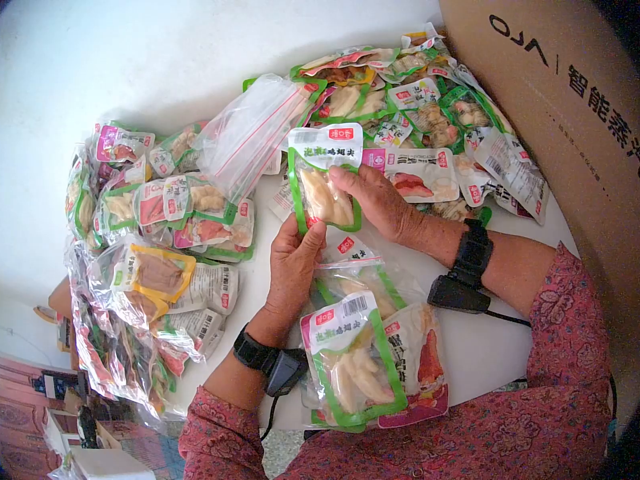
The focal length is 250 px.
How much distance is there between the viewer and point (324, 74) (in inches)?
14.05

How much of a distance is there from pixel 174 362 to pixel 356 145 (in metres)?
0.453

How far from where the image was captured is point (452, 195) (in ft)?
0.902

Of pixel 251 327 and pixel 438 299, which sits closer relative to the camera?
pixel 438 299

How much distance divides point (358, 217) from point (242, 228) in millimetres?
183

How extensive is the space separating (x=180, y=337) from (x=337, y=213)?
11.90 inches

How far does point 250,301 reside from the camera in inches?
14.20

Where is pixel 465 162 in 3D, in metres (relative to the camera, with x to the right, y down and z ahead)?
(0.202, -0.106, 0.284)

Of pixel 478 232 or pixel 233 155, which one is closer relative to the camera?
pixel 478 232

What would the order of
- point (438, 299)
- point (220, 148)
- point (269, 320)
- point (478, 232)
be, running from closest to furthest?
point (478, 232) < point (438, 299) < point (269, 320) < point (220, 148)

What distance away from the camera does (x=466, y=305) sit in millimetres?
231

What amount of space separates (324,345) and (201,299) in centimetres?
19.5

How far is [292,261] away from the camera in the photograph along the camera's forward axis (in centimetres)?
27.2

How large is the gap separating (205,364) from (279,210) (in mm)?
290

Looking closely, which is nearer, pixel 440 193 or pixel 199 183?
pixel 440 193

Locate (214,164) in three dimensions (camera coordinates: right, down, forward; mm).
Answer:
(-170, -124, 361)

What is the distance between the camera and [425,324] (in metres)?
0.239

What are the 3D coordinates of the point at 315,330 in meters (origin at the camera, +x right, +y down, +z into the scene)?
(-0.004, 0.100, 0.260)

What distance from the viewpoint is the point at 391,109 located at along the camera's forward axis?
0.316m

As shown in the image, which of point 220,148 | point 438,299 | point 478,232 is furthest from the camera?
point 220,148

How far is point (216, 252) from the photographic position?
371mm

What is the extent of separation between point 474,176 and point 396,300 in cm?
19.1

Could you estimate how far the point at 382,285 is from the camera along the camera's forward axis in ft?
0.915
